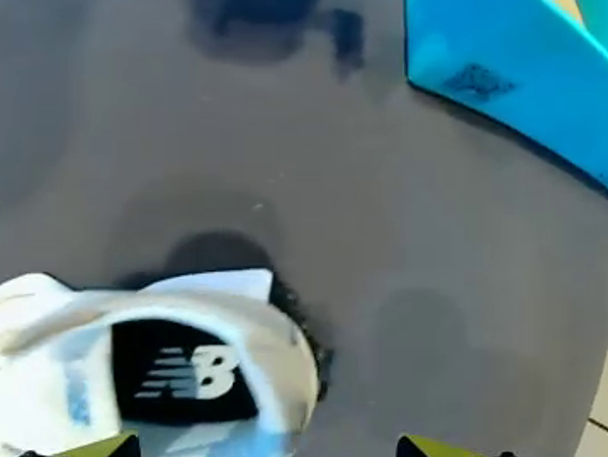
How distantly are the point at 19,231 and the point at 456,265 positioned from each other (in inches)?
12.45

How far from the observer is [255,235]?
224 millimetres

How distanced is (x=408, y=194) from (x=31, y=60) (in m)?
0.306

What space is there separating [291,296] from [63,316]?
140mm

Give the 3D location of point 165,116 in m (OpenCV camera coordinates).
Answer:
(-0.088, -0.078, 0.218)

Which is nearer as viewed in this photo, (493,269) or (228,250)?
(228,250)

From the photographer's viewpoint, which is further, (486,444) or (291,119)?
(486,444)

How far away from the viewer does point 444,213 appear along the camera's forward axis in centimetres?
25.5

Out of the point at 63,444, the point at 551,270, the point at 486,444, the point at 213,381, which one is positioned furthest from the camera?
the point at 551,270

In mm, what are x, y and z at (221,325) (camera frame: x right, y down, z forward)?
(-31, 37, 130)

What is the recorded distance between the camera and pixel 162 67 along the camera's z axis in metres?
0.219

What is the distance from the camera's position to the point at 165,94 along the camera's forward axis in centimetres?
21.9

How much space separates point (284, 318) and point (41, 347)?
10.7 centimetres

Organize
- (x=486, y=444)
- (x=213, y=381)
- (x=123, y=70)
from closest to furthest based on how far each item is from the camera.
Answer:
(x=213, y=381), (x=123, y=70), (x=486, y=444)

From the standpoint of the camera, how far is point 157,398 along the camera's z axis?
0.531 ft

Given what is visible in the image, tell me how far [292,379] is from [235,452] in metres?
0.051

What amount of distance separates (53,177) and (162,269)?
103 mm

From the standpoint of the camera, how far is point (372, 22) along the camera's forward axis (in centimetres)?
25.6

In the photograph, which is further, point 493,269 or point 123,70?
point 493,269

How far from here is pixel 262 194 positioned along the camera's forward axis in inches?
8.93

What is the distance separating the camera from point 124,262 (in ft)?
0.673

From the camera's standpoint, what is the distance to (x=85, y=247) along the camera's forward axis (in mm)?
200

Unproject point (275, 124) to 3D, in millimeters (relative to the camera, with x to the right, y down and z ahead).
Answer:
(-17, -70, 232)
